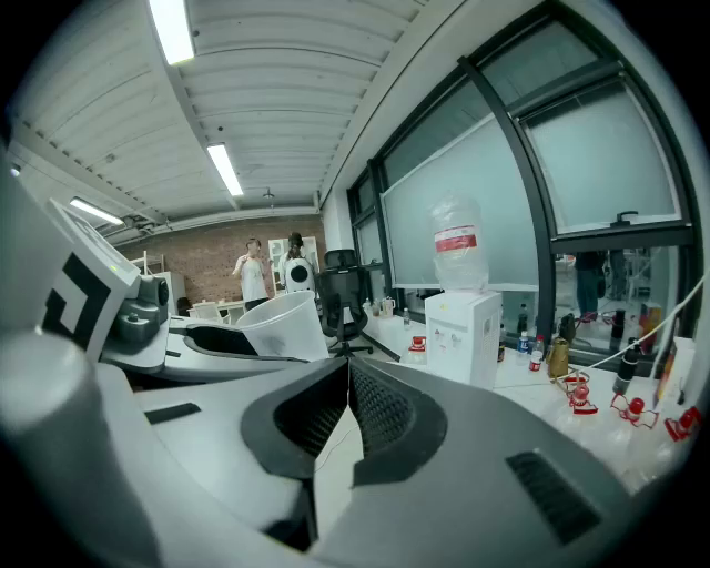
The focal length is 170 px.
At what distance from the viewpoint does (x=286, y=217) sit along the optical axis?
11.276 ft

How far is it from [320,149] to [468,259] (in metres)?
2.457

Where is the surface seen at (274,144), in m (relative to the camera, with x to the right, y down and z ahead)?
(-1.054, -1.773, 1.715)

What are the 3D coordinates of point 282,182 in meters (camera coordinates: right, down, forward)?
(-1.326, -1.783, 2.664)

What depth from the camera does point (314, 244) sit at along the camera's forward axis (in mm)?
3608

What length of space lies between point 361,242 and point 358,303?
4.838 ft

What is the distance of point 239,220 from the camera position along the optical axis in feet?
10.075

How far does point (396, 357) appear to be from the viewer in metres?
1.739

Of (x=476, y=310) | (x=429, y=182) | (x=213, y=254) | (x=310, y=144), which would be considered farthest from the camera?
(x=213, y=254)

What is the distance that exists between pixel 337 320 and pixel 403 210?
1.408 m

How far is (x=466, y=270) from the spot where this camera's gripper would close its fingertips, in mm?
777

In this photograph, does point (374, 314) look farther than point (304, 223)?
No

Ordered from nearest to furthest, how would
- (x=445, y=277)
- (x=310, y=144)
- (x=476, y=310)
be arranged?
(x=476, y=310), (x=445, y=277), (x=310, y=144)

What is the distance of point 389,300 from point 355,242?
4.422ft

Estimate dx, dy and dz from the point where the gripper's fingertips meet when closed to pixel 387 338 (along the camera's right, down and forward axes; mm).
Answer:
(386, 631, 1775)

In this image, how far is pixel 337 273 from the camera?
1531 mm

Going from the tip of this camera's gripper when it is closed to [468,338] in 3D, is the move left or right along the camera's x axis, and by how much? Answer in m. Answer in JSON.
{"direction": "right", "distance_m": 0.509}

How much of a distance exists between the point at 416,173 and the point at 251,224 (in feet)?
10.879

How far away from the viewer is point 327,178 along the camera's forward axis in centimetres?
274.3

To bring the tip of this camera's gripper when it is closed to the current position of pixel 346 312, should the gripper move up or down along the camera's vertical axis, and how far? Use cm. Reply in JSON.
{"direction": "down", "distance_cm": 25.4}

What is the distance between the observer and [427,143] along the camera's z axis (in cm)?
133.0

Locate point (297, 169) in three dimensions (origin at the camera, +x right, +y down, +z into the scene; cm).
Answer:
(-94.2, -182.8, 238.5)

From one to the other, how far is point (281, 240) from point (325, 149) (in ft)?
6.534

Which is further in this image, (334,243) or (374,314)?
(334,243)

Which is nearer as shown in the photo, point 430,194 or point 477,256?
point 477,256

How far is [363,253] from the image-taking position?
2.870 meters

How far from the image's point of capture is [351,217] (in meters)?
2.936
